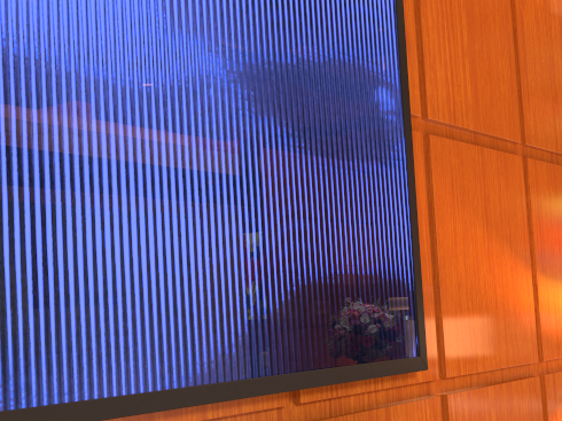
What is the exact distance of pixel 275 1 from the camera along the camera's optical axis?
2469 millimetres

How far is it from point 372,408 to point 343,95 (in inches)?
33.4

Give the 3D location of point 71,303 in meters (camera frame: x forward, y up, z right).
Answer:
(1.81, -0.17, -0.38)

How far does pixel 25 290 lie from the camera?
1726 millimetres

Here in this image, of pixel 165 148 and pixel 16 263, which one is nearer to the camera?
pixel 16 263

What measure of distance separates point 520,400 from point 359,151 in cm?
132

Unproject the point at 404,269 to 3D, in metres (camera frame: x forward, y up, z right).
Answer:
(2.87, -0.16, 0.34)

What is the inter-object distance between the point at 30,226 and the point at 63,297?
146 mm

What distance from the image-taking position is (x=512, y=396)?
3526 millimetres

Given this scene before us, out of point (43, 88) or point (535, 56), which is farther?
point (535, 56)

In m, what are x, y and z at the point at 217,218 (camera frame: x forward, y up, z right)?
(2.19, -0.02, -0.14)

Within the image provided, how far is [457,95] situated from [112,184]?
5.76 feet

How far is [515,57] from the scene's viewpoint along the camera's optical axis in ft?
12.8

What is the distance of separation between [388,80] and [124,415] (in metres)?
1.40

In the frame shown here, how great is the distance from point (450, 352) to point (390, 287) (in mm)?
494

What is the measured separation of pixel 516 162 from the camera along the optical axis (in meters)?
3.77

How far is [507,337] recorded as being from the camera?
354 centimetres

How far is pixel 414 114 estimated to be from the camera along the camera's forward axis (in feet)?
10.3

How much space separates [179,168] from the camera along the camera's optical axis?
210 centimetres

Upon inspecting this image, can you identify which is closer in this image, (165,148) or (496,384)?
(165,148)

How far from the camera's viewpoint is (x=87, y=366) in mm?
1831

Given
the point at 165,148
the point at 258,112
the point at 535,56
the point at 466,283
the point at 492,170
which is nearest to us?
the point at 165,148

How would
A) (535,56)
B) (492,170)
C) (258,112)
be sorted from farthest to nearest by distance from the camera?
(535,56), (492,170), (258,112)
